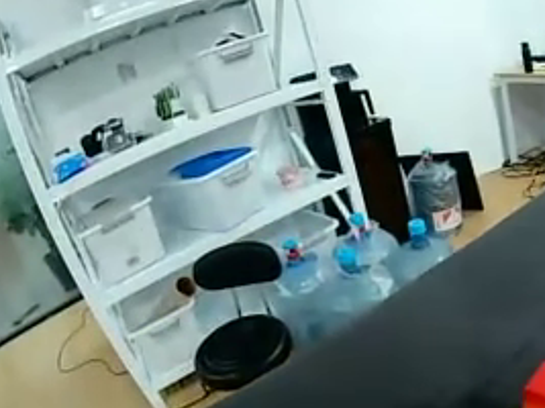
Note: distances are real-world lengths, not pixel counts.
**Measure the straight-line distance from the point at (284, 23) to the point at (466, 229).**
About 1.41 meters

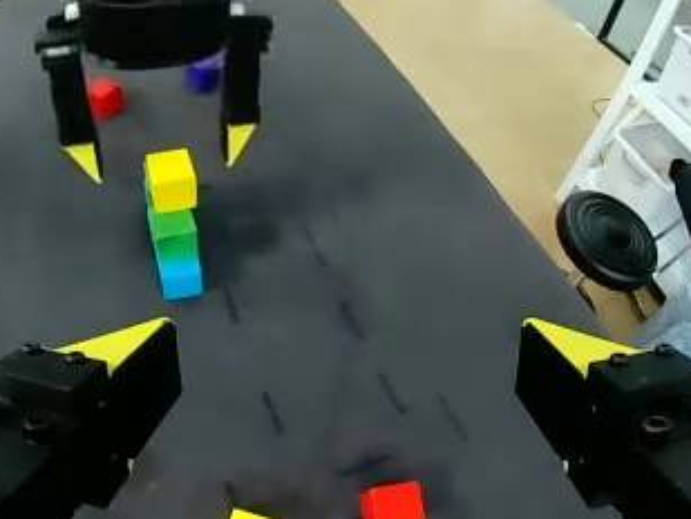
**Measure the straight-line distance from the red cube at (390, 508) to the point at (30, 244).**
About 0.33 meters

